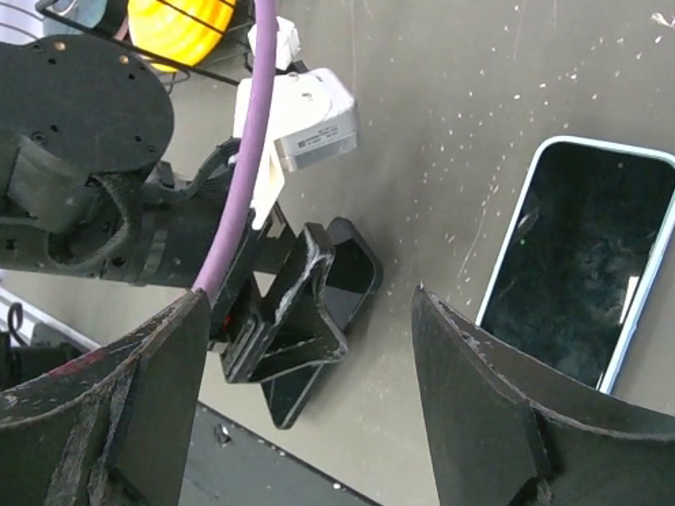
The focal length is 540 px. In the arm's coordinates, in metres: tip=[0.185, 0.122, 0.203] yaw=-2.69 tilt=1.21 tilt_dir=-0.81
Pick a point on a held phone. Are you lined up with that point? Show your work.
Held phone: at (359, 280)
Spot straight below the gripper: (526, 324)
Gap right in the image ≈ -0.110 m
Gap up in the image ≈ 0.032 m
Image right, in the arm's axes = (cos(yaw), sin(yaw)) = (cos(-2.69), sin(-2.69)) = (-0.900, -0.436)
Image up, in the arm's axes = (-sin(yaw), cos(yaw)) = (0.436, -0.900)
Move = gap right * image right + gap up * image up = -0.110 * (-0.900, -0.436) + 0.032 * (0.436, -0.900) = (0.113, 0.019) m
Goal = tip + move = (0.185, 0.122) + (0.113, 0.019) = (0.298, 0.141) m
Length of the move = sqrt(0.113^2 + 0.019^2) = 0.115 m
Lined up (within 0.02 m)? 0.115 >= 0.02, so no
